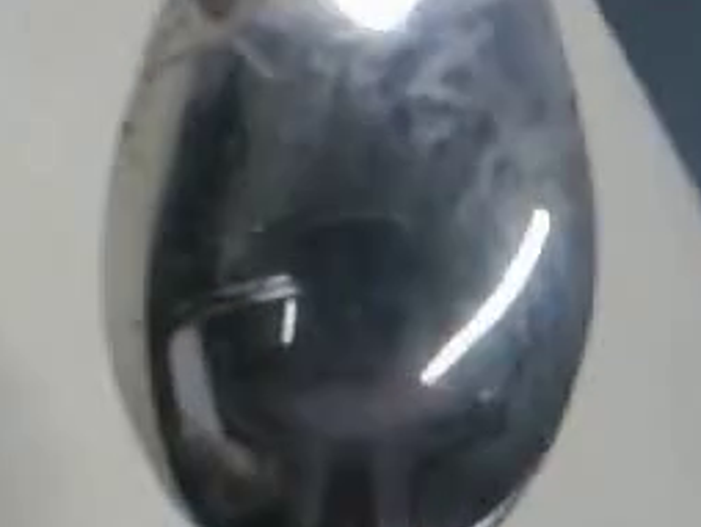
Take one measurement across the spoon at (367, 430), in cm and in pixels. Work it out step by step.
Real span ≈ 3.5 cm
Opposite edges: (142, 430), (556, 430)
Span in the image = 556 - 142 = 414 px
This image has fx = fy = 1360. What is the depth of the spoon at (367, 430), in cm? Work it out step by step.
Depth = focal length * real span / span in the image = 1360 * 3.5 / 414 = 11.5 cm
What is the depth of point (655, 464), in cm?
57.1
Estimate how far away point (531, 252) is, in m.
0.113
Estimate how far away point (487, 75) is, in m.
0.111
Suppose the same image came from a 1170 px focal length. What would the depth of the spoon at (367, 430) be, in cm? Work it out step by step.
Depth = focal length * real span / span in the image = 1170 * 3.5 / 414 = 9.9 cm
